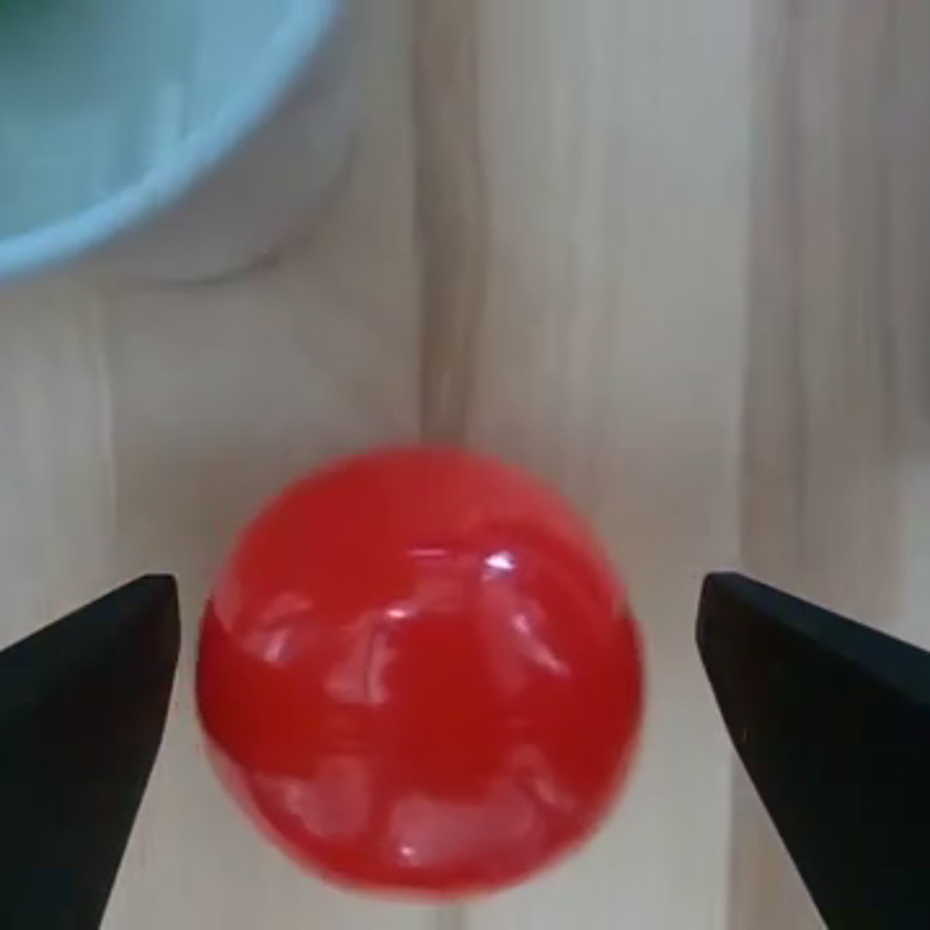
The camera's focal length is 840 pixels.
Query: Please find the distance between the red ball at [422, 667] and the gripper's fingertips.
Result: 2.1 cm
